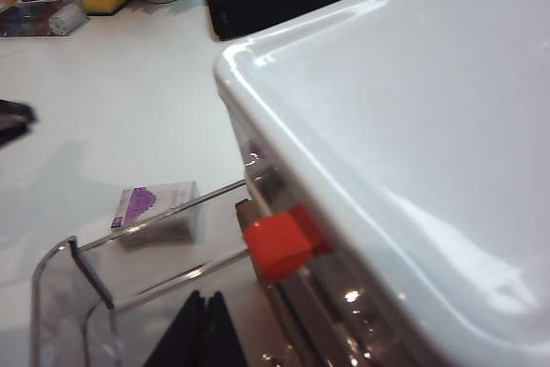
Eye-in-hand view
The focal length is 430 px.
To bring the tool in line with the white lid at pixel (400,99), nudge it right.
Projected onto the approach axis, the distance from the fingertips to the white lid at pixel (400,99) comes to 2 inches.
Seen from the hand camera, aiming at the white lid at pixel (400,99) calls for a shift up.
